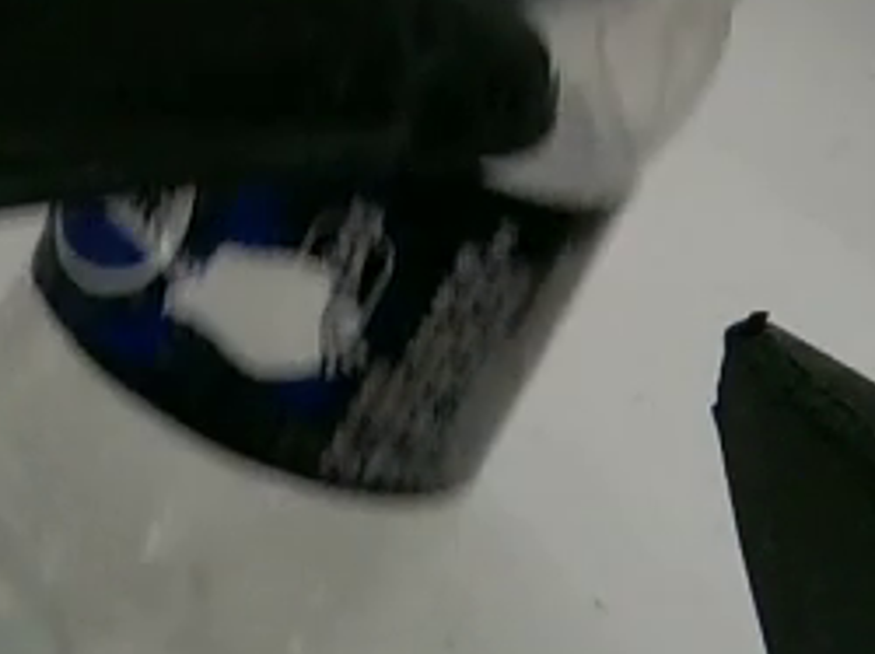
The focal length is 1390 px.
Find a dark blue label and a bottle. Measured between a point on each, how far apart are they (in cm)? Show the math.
Dark blue label: at (344, 337), depth ≈ 14.0 cm
Bottle: at (229, 379), depth ≈ 14.3 cm
Difference in the image plane ≈ 1.3 cm
Depth difference = 14.3 − 14.0 = 0.3 cm
Straight-line distance = √(difference in the image plane² + depth difference²) = √(1.3² + 0.3²) = 1.3 cm
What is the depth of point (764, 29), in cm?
54.6
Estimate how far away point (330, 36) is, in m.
0.120
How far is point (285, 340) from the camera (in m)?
0.141
